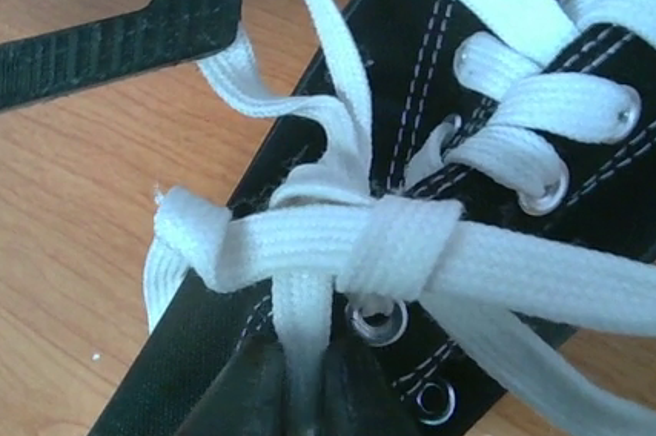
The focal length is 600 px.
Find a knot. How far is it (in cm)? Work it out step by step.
Pixel: (395, 257)
Edge pixels: (363, 229), (435, 264)
Size in pixels = √((435 - 363)² + (264 - 229)²) = 80 px
Actual size ≈ 1.0 cm
Depth = focal length · actual size / size in pixels = 600 · 1.0 / 80 = 7.5 cm
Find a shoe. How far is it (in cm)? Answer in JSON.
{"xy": [549, 88], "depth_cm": 9.2}
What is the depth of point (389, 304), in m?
0.102
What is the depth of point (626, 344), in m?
0.126
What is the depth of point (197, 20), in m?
0.103
